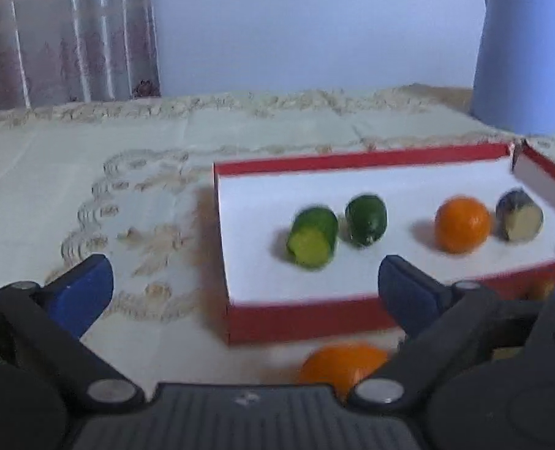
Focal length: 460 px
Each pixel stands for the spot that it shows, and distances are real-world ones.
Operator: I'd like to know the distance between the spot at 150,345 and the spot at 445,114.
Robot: 54.3 cm
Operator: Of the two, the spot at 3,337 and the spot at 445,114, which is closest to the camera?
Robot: the spot at 3,337
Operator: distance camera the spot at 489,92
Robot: 57.7 cm
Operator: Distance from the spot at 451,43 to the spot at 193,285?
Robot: 107.6 cm
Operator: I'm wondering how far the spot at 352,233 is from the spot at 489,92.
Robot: 39.6 cm
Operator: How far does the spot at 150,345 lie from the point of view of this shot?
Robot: 24.8 cm
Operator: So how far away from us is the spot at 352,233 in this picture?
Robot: 32.9 cm
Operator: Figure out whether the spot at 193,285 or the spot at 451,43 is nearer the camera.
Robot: the spot at 193,285
